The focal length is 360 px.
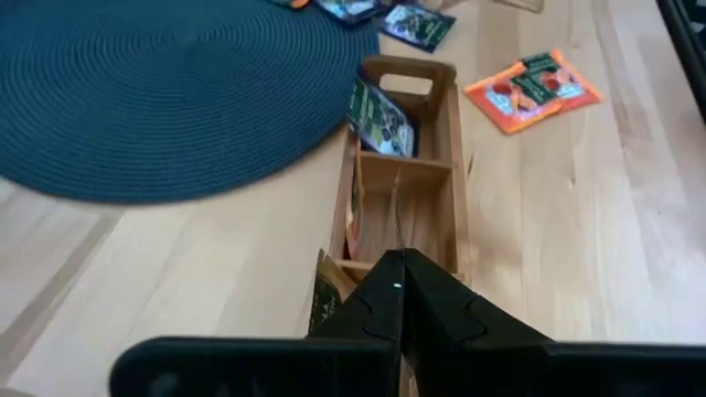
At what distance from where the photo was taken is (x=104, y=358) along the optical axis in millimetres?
204

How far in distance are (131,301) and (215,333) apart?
0.058 m

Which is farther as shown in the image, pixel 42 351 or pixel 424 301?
pixel 42 351

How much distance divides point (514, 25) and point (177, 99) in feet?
1.230

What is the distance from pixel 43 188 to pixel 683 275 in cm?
47.5

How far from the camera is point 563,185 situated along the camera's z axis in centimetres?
29.9

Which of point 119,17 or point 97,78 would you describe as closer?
point 97,78

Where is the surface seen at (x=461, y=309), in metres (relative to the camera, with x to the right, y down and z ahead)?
(0.020, 0.020, 0.066)

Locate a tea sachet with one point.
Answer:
[329, 292]

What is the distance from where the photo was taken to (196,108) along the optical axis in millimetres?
306

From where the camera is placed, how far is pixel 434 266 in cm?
9.0

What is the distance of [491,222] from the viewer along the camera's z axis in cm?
27.4

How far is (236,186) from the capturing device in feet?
0.883

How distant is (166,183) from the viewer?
0.869 ft

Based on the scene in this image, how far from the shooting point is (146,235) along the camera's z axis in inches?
9.62

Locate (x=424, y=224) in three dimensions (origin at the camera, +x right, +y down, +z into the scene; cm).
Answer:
(5.0, 1.7, 26.4)

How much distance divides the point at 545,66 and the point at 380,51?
17.5 cm
